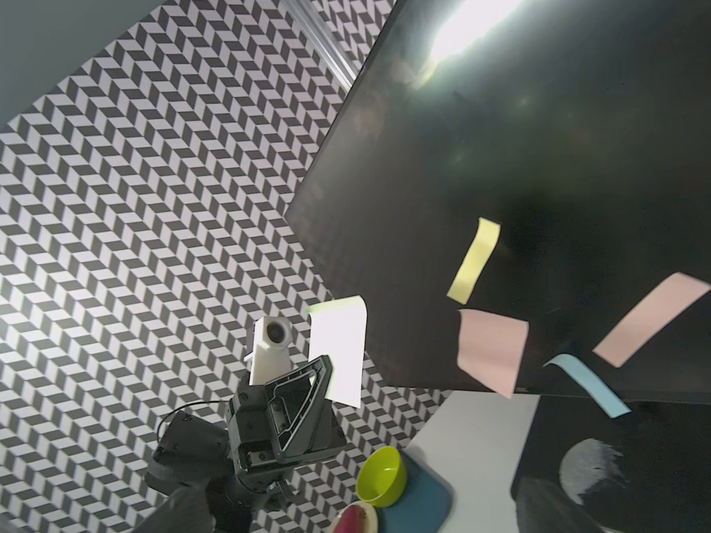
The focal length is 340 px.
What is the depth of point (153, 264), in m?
0.635
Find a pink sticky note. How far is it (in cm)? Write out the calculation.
Pixel: (680, 290)
Edge pixels: (601, 357), (694, 278)
Size in the image = sqrt((694 - 601)^2 + (357 - 278)^2) = 122 px
Actual size ≈ 8.1 cm
Depth = focal length * actual size / size in the image = 340 * 8.1 / 122 = 22.6 cm
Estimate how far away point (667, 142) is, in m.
0.181
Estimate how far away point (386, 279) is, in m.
0.428
